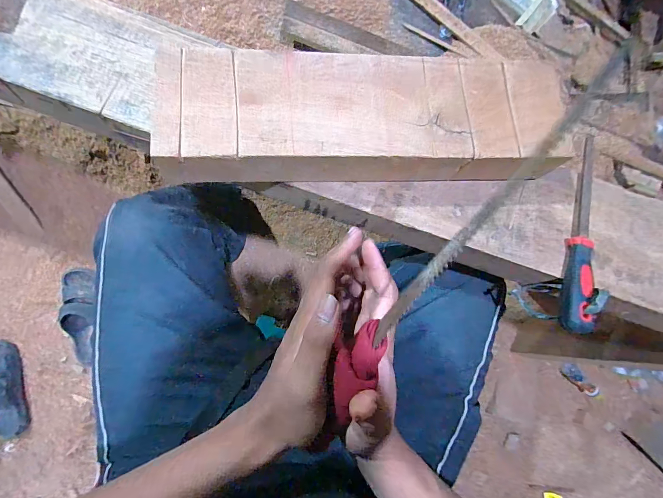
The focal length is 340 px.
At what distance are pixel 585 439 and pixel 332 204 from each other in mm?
1279

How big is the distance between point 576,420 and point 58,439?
1593mm

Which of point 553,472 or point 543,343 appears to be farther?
point 553,472

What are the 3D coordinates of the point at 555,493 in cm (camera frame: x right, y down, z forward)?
(67.8, 74.0, 102.7)

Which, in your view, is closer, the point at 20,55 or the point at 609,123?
the point at 20,55

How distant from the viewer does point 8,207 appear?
947 mm

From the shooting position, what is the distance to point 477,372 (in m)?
0.45

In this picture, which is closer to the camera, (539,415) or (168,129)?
(168,129)

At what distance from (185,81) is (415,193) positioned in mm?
264

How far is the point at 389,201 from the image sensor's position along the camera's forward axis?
0.39 meters

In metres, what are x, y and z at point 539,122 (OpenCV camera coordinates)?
(0.220, -0.134, 0.359)

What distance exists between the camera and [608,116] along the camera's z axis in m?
1.09

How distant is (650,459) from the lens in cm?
105.6

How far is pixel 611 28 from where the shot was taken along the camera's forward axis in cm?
130.1

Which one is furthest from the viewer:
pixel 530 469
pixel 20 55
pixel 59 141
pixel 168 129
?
pixel 530 469

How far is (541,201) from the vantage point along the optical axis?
1.325 feet

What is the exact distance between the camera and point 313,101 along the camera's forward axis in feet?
1.10

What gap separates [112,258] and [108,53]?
241mm

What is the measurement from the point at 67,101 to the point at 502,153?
1.530 feet

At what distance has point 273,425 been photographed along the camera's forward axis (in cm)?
23.0

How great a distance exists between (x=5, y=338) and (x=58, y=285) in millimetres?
186

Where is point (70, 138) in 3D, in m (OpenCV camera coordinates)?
(-0.669, -0.284, 0.870)

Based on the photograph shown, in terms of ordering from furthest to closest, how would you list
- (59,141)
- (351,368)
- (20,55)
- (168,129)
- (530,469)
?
1. (530,469)
2. (59,141)
3. (20,55)
4. (168,129)
5. (351,368)
